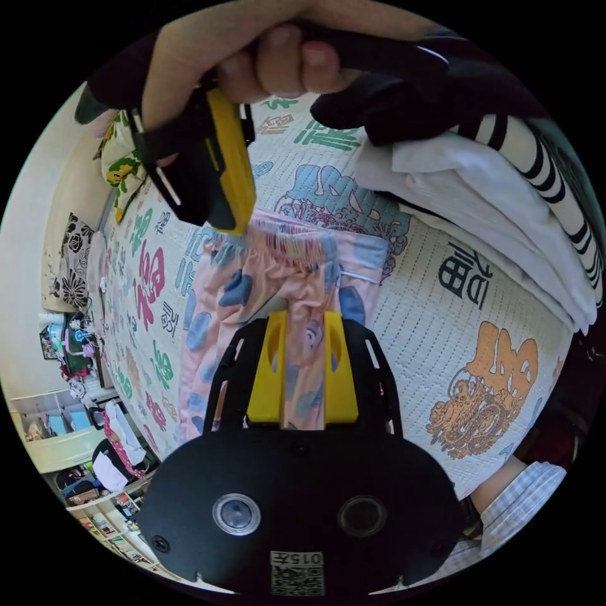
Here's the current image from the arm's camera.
<question>In this image, which is closer: the spot at pixel 414,430 or the spot at pixel 187,236?</question>
<answer>the spot at pixel 414,430</answer>
<question>Let me know how far beyond the spot at pixel 457,243 the spot at pixel 160,312 sits along the viewing direction.</question>
<answer>about 171 mm</answer>
<question>What's the straight distance from the spot at pixel 288,218 over to the spot at pixel 457,243?</question>
<answer>about 229 mm</answer>
<question>What depth would a depth sensor at the camera report for the spot at pixel 288,218?</question>
<answer>about 228 mm</answer>
<question>how far apart the spot at pixel 160,312 and the spot at pixel 361,165</question>
<answer>about 469 mm</answer>
<question>Not the pixel distance, the real one: how far is the spot at pixel 187,236 from the spot at pixel 414,430?</question>
<answer>about 523 mm</answer>
<question>the depth at the spot at pixel 368,300?</question>
<answer>about 197 mm</answer>
